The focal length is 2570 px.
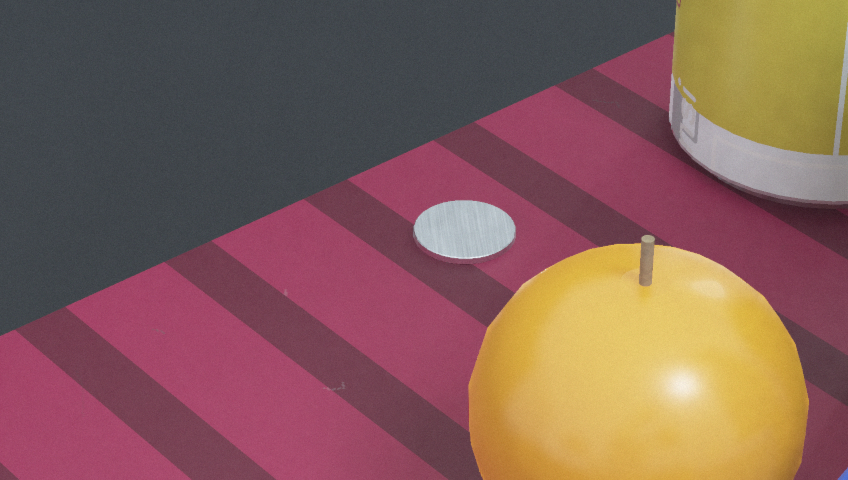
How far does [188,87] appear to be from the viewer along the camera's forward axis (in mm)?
933

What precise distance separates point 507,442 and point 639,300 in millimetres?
37

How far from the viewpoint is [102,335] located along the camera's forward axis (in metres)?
0.58

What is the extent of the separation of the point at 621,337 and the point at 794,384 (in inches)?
1.46

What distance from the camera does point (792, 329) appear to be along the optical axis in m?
0.58

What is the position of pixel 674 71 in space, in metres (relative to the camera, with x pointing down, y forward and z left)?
(-0.041, 0.632, -0.062)

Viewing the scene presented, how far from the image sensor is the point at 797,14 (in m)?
0.59

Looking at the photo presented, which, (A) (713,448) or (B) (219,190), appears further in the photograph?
(B) (219,190)

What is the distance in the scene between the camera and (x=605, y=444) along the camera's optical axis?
474 millimetres

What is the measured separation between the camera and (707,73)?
2.007 feet

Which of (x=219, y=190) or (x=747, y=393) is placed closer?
(x=747, y=393)

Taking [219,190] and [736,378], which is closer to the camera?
[736,378]

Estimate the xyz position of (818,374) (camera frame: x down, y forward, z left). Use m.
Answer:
(0.030, 0.565, -0.087)

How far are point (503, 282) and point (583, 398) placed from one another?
0.12 m

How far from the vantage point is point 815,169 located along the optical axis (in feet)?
1.99

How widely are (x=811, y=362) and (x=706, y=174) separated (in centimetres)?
7.7

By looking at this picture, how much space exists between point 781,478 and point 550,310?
55 mm

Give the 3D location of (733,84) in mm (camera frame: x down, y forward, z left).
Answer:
(-37, 606, -73)

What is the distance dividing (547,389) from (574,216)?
5.54 inches

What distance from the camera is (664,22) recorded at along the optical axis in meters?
1.10

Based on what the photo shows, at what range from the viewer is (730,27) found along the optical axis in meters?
0.60
